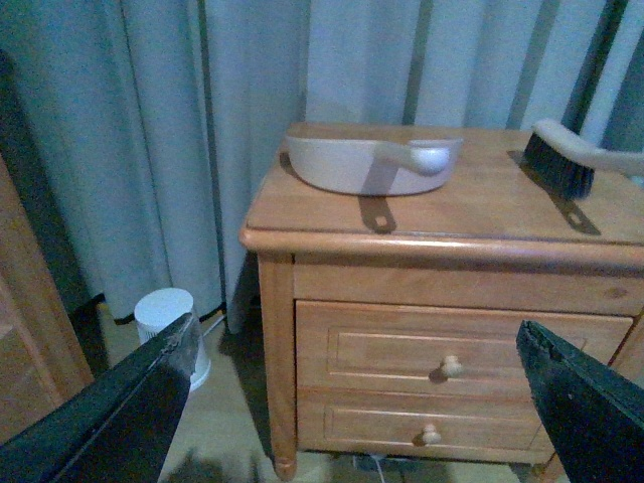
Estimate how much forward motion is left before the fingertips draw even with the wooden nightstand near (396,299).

To be level with the wooden nightstand near (396,299), the gripper must still advance 10.6 in.

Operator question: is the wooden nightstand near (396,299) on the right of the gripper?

yes

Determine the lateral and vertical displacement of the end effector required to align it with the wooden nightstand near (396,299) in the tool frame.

To center the wooden nightstand near (396,299) on the tool axis, the gripper moves 2.9 in right and 7.7 in down.

